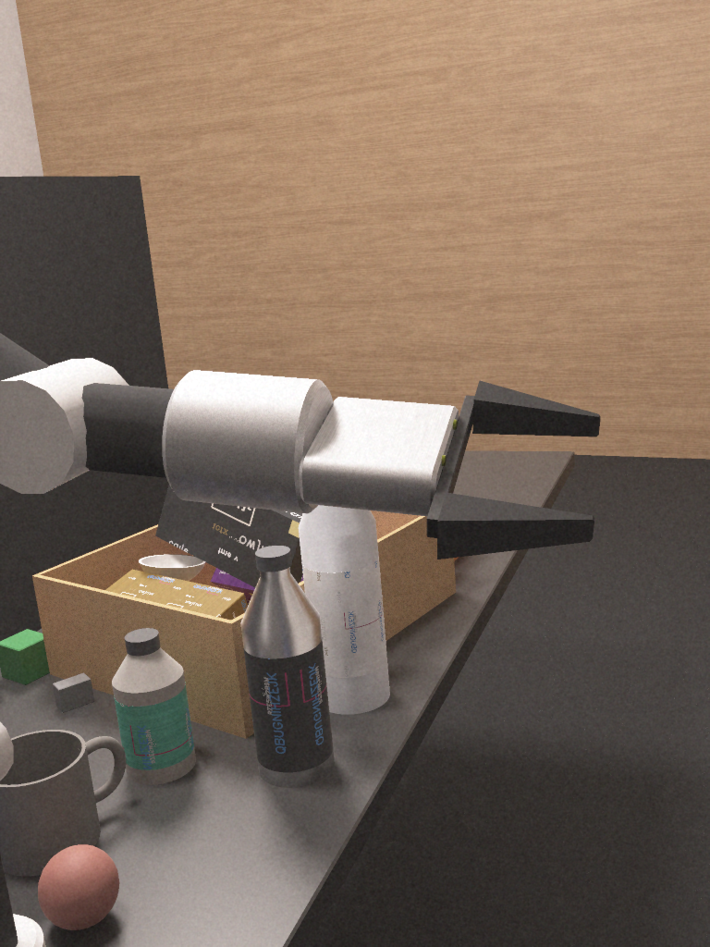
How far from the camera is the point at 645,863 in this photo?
1744 mm

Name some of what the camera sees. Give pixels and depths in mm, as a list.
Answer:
- bowl (173,562): 1168 mm

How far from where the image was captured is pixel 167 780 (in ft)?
2.900

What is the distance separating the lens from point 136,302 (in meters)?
2.040

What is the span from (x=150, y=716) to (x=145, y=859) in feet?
0.415

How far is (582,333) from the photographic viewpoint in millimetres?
4283

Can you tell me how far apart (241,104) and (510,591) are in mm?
2897

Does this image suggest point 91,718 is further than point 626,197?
No

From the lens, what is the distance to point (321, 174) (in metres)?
4.612

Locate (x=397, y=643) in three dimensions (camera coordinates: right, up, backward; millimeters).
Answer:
(49, -193, -1123)

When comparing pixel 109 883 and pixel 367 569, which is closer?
pixel 109 883

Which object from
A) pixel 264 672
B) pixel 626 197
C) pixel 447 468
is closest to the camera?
pixel 447 468

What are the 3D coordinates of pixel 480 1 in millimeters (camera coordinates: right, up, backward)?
(520, 1961, -4094)

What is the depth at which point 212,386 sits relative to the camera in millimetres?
461

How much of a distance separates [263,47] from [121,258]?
3.001 metres

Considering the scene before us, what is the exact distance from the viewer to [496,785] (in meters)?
2.011

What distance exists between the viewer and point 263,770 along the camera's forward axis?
2.859 ft

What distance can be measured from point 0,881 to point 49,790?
131mm
